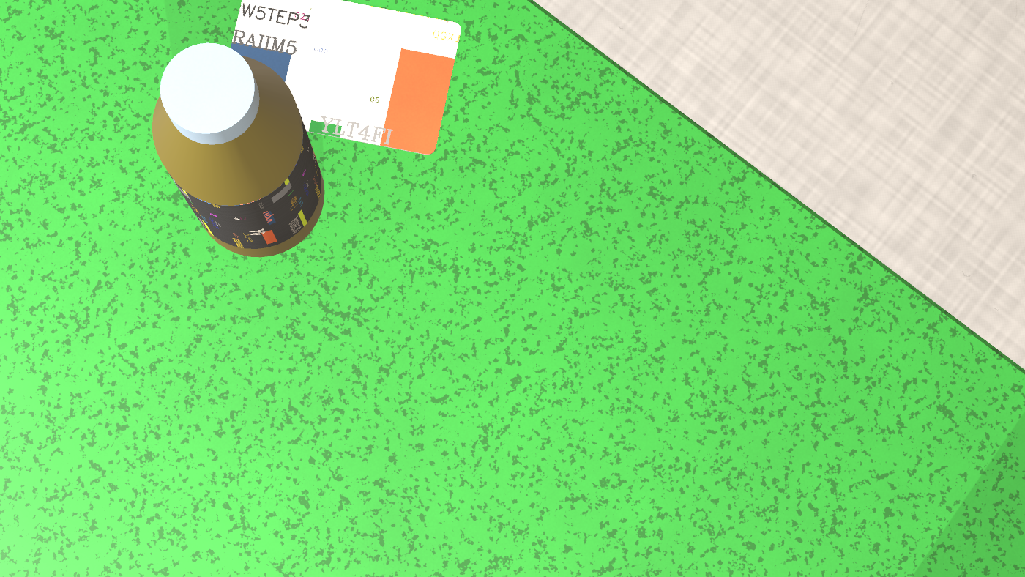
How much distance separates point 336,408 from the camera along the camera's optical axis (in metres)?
0.79

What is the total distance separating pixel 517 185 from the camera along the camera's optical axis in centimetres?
80.8

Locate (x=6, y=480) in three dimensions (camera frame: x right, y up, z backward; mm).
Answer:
(-188, -71, -786)

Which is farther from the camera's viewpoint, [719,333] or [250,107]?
[719,333]

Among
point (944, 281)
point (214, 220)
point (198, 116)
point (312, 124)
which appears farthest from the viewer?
point (944, 281)

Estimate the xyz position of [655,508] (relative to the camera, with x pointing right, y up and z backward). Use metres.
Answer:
(0.053, -0.081, -0.784)

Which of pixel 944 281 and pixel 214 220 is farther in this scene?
pixel 944 281

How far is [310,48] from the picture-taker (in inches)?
32.22

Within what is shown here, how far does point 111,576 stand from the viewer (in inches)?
30.68

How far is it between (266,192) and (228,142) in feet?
0.12

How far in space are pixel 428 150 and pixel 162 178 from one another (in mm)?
102

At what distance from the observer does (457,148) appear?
811 millimetres

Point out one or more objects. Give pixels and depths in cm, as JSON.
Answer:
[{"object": "card", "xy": [356, 66], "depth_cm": 81.7}]

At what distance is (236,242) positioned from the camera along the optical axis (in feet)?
2.56

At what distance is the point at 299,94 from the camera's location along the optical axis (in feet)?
2.67

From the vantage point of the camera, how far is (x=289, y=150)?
71.0cm

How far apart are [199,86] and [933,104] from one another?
92.4 centimetres

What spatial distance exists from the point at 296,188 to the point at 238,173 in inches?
1.86
